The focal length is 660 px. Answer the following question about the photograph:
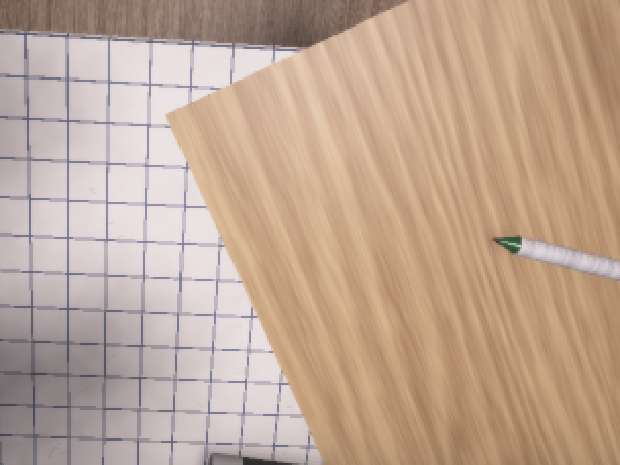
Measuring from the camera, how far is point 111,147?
1.004ft

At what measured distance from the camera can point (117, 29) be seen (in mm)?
1103

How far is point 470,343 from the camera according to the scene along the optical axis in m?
0.366

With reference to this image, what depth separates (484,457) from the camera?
0.386 meters

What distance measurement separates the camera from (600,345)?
37.9cm

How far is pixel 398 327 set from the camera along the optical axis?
1.168 ft

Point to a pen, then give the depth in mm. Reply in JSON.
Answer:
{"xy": [580, 260], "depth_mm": 352}
